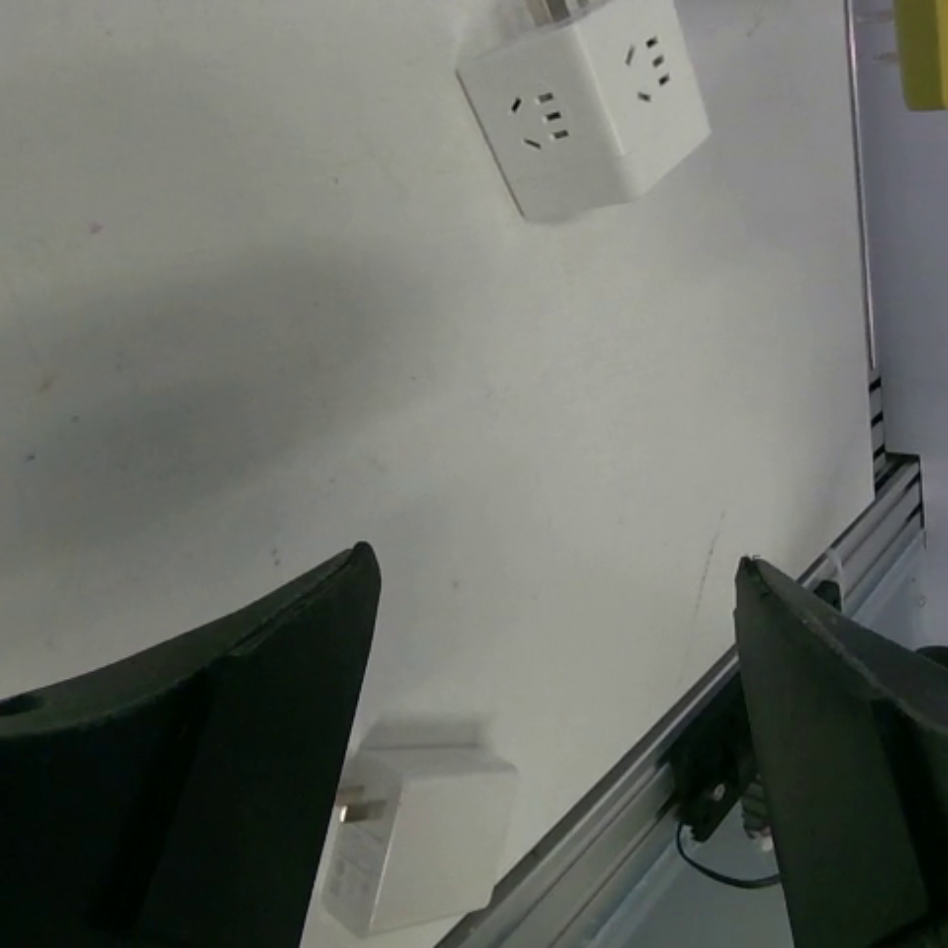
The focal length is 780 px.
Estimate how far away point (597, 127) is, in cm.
25.5
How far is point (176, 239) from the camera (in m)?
0.211
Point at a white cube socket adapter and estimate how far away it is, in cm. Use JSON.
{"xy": [591, 109], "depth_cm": 25.1}
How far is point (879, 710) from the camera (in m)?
0.078
